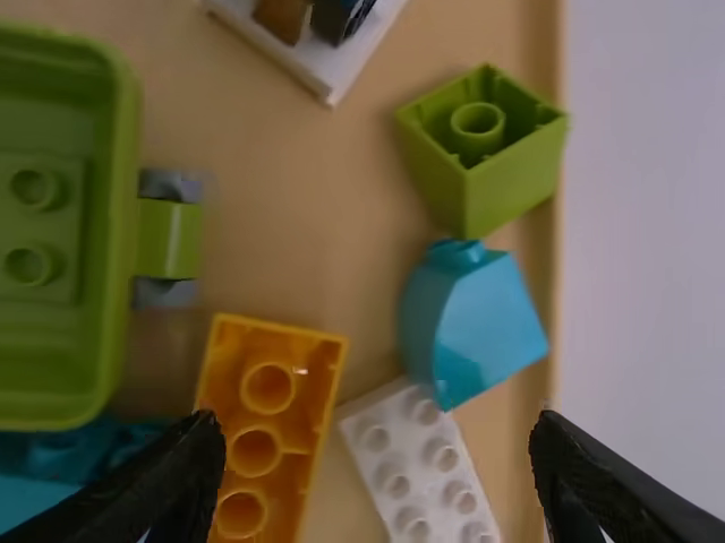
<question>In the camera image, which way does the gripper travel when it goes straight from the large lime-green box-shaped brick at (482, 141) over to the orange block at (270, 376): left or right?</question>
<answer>Left.</answer>
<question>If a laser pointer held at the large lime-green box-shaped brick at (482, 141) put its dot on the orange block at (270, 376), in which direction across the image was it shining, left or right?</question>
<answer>Left.</answer>
